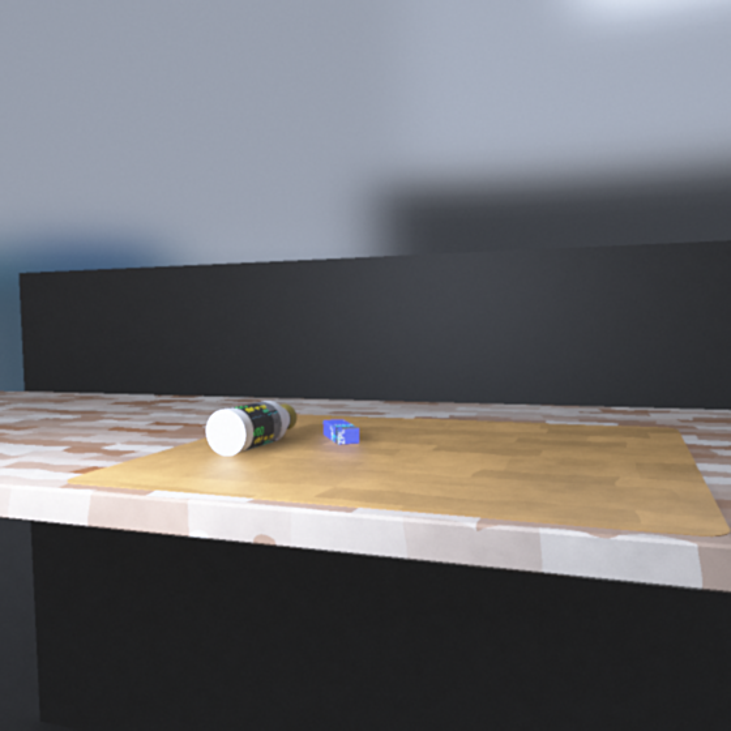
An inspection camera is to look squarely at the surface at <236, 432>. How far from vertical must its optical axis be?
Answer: 90°
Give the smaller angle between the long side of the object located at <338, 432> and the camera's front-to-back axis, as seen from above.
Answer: 16°
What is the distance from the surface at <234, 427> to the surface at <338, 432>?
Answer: 11.7 cm
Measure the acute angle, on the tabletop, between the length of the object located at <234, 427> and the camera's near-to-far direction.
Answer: 23°
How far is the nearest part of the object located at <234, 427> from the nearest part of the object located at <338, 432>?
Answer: 3.2 cm
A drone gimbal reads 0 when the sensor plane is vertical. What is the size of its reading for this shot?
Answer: 4°
